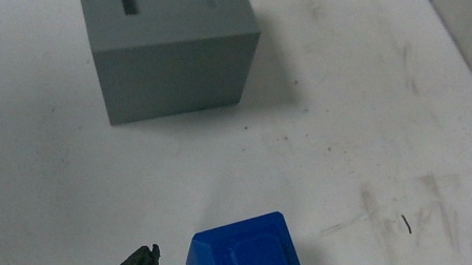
| hand-frame displacement to the block at (173,29) | 6.2 centimetres left, 1.6 centimetres up and 14.9 centimetres forward |
